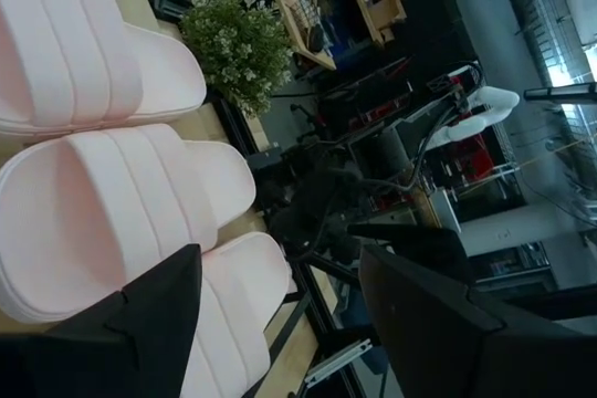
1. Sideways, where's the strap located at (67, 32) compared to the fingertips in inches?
Left 4.5 in
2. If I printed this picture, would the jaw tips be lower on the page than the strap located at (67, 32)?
Yes
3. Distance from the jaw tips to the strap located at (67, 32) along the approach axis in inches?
Approximately 5.0 in
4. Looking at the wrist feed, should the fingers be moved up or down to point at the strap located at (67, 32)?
Up
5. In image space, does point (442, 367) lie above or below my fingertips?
Below
